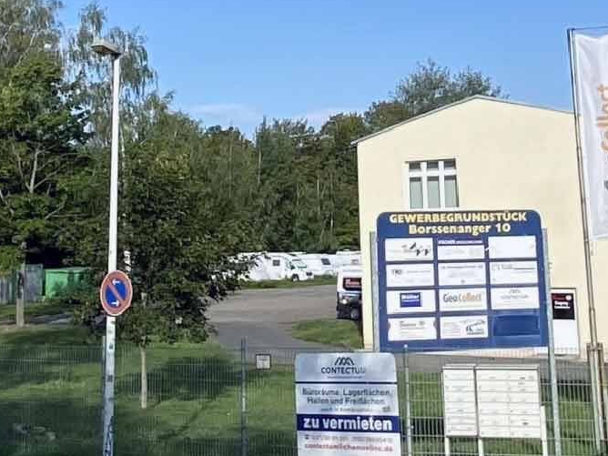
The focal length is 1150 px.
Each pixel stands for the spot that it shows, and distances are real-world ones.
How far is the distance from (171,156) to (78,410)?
8.74 metres

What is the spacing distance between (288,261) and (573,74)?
6556 centimetres

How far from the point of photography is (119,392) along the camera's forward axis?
21.2 meters

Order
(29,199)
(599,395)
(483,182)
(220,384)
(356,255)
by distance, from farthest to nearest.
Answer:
(356,255) → (29,199) → (483,182) → (220,384) → (599,395)

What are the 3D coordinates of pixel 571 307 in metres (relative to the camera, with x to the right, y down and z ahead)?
(7.22, 2.12, 30.83)

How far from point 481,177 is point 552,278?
3558 millimetres

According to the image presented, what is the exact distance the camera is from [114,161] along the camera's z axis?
1375 centimetres

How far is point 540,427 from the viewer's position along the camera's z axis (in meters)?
11.6

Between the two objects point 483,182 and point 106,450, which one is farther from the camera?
point 483,182

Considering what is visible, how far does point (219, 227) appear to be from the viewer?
77.3ft

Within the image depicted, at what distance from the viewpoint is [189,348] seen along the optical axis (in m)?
28.6

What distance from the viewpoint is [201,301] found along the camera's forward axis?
75.4 feet

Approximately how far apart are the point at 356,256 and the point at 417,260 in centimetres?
5535

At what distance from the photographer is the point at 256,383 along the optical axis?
20.3 meters

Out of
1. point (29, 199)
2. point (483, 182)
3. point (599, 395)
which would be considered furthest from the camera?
point (29, 199)

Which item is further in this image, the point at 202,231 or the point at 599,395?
the point at 202,231

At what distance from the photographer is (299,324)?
43830mm

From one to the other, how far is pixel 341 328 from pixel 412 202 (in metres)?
9.17

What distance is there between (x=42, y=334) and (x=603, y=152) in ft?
103

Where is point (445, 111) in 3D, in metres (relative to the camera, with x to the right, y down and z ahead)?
(4.14, -3.39, 33.11)

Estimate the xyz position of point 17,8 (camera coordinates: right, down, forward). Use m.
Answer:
(-11.71, -9.04, 47.46)

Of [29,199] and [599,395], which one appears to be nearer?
[599,395]

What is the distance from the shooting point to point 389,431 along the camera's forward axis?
476 inches
